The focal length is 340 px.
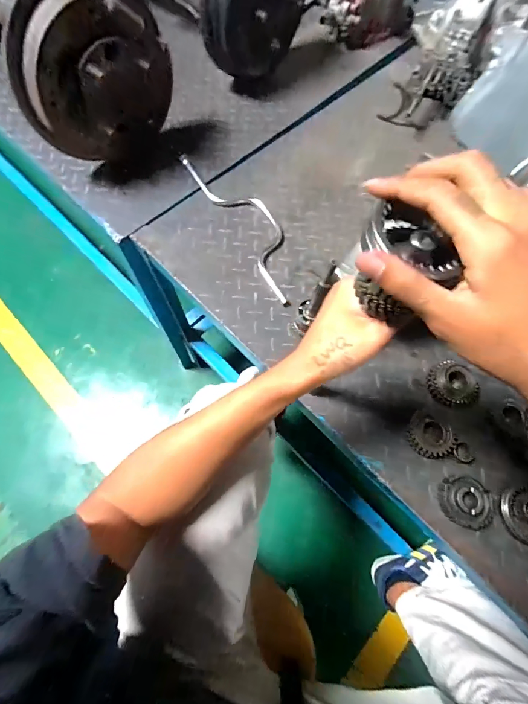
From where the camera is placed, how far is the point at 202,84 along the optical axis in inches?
31.13

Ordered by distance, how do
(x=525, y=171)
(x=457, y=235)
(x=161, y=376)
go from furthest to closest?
(x=161, y=376) > (x=525, y=171) > (x=457, y=235)

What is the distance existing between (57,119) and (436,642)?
3.462ft

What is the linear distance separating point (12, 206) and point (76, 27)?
57.76 inches

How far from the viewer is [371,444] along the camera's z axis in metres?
0.507

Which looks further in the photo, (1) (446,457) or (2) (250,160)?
(2) (250,160)

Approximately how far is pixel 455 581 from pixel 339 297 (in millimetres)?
714

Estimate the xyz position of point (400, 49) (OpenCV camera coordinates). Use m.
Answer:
(0.332, -0.733, 0.833)

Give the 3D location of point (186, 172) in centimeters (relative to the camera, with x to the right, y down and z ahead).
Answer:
(-15.3, -35.4, 67.8)

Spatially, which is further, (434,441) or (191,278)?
(191,278)

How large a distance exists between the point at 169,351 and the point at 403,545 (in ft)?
2.974

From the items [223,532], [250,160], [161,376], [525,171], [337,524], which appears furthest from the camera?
[161,376]

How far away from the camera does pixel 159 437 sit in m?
0.371

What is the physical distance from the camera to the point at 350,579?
960 millimetres

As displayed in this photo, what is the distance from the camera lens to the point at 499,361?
0.200 m

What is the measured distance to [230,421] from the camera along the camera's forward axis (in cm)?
33.5

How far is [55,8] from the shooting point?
18.76 inches

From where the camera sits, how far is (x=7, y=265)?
1550mm

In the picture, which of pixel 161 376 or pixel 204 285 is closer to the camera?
pixel 204 285

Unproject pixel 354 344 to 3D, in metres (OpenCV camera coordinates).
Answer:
(0.078, -0.006, 0.295)

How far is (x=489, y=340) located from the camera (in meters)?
0.199

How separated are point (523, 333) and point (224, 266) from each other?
0.486 metres

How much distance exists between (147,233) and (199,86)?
1.403ft
